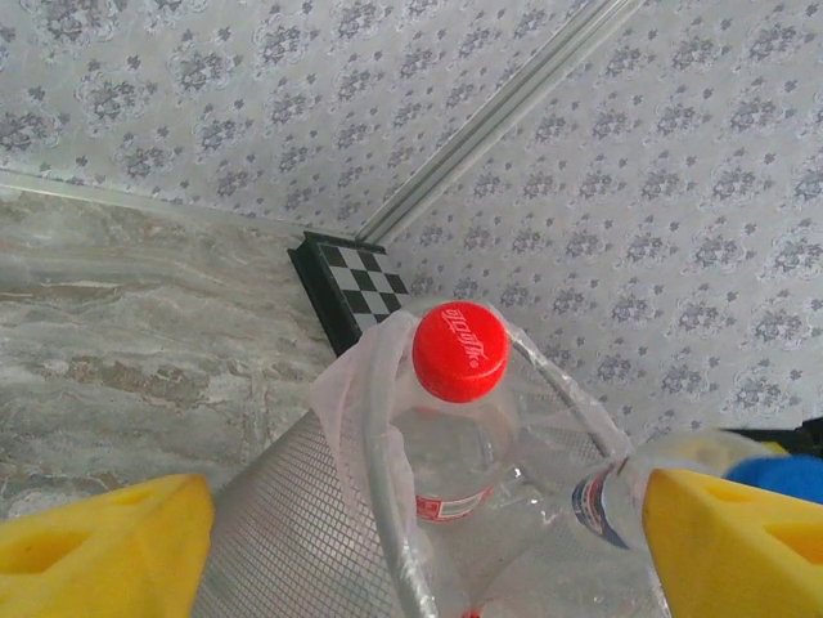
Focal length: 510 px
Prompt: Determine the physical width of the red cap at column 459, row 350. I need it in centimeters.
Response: Maybe 2.9 centimeters.

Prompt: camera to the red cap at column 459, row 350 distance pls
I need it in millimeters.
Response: The depth is 151 millimeters.

